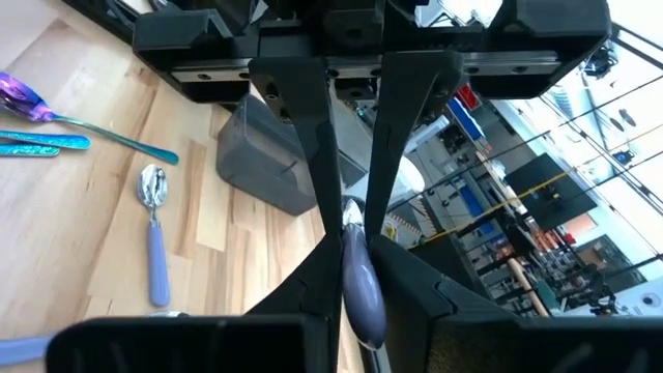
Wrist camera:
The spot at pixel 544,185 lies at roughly 287 centimeters from the camera.
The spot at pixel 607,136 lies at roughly 369 centimeters from the camera.
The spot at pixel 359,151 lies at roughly 387 centimeters from the camera.
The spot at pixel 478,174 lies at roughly 451 centimeters from the camera.
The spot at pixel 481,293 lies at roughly 227 centimeters from the camera.
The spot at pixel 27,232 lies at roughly 28 centimeters from the camera.
